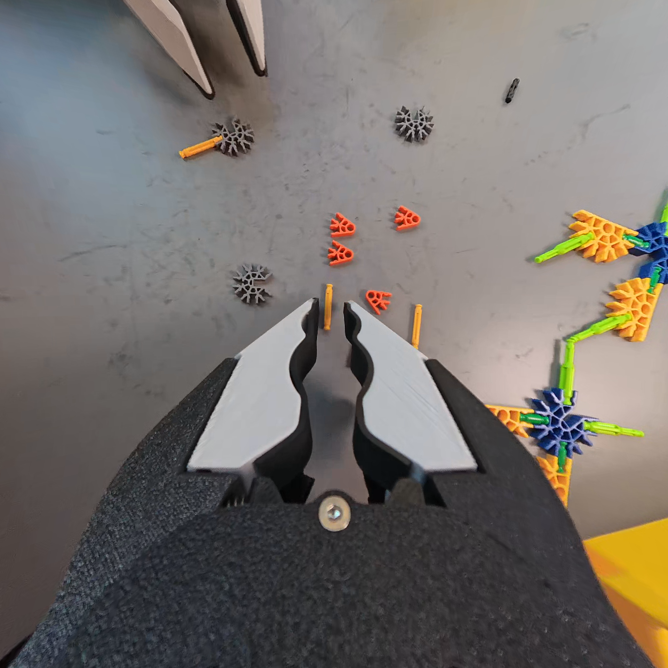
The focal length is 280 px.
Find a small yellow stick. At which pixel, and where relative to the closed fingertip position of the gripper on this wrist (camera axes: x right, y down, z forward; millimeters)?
[327, 306], offset (-3, -1, 4)

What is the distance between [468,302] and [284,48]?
7.35 inches

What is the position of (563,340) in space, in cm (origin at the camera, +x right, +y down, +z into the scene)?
(13.7, 0.4, 16.7)

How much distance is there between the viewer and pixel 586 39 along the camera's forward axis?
0.594ft

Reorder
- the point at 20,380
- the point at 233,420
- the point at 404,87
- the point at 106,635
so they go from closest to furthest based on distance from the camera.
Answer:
the point at 106,635, the point at 233,420, the point at 20,380, the point at 404,87

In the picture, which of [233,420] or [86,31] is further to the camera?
[86,31]

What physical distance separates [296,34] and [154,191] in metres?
0.127

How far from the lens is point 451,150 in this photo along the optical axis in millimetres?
170

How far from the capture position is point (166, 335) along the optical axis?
0.152 metres

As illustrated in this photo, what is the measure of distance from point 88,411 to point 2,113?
0.553 ft

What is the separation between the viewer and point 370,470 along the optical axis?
7.4cm

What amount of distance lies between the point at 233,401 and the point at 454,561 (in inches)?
2.43

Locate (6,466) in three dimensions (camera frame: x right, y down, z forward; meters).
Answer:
(-0.166, 0.067, 0.142)

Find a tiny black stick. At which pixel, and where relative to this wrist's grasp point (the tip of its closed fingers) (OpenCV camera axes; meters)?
(512, 90), offset (0.109, -0.134, 0.018)

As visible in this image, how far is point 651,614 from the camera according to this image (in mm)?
110

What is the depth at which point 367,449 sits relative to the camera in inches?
2.79

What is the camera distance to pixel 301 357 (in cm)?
10.2

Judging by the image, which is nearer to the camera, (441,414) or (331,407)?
(441,414)

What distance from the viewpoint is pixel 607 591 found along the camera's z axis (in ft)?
0.421
